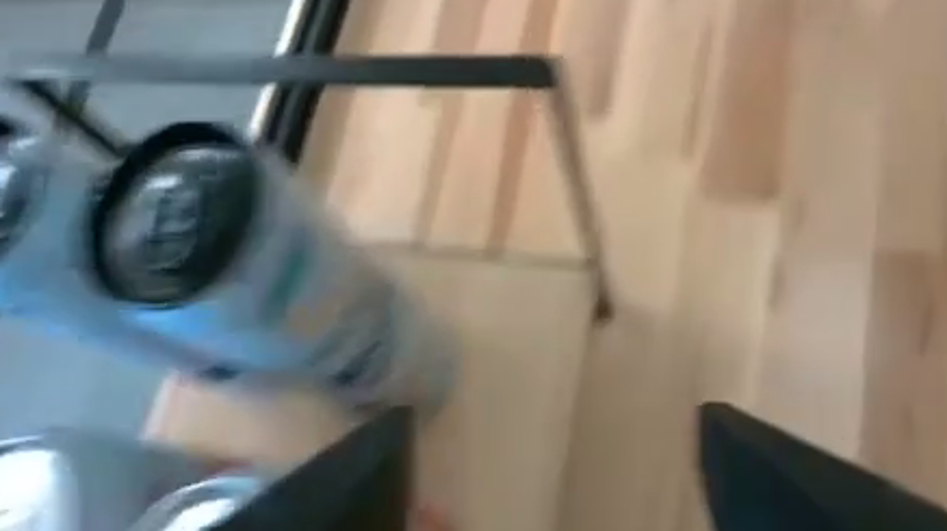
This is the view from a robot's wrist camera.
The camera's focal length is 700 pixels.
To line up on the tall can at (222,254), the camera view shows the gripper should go up.
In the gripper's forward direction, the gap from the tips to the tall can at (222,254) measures 67mm.
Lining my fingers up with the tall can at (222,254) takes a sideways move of 77mm to the left.
